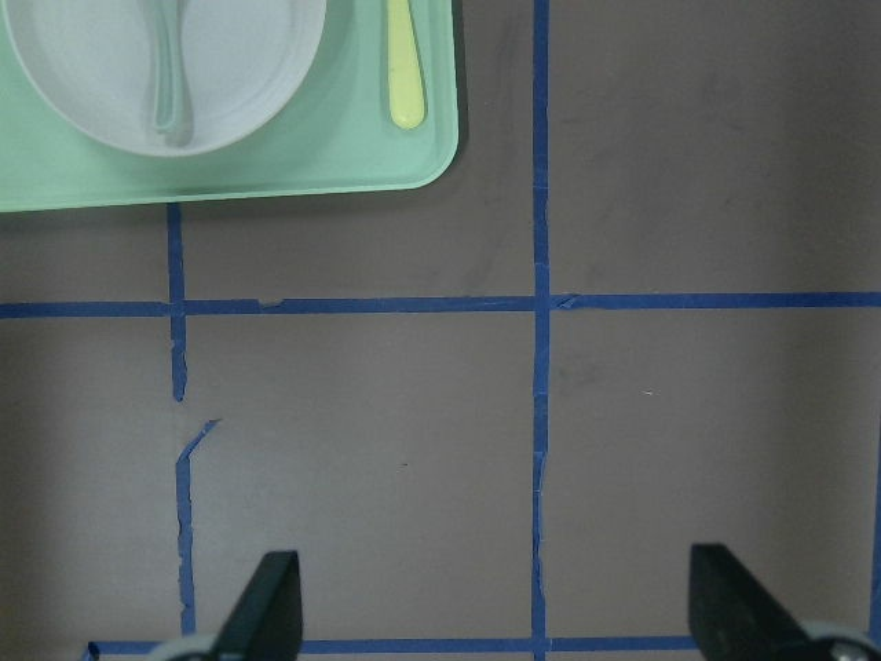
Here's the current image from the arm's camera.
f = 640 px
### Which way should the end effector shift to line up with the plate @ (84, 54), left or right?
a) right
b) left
b

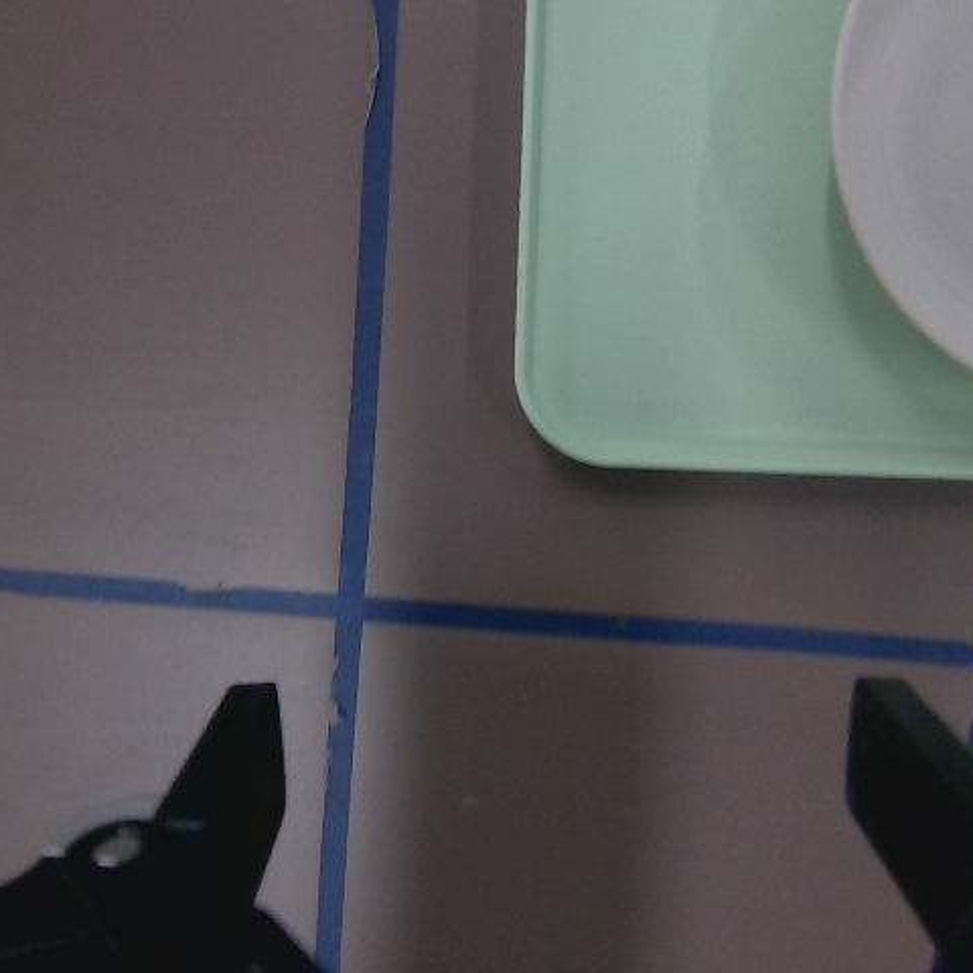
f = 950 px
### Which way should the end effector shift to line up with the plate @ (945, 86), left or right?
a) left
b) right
b

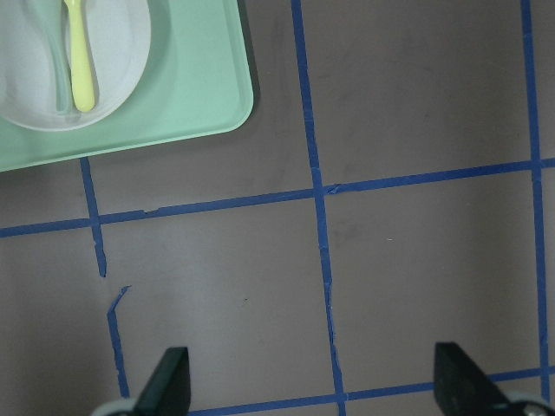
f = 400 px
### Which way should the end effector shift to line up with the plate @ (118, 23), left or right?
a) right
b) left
b

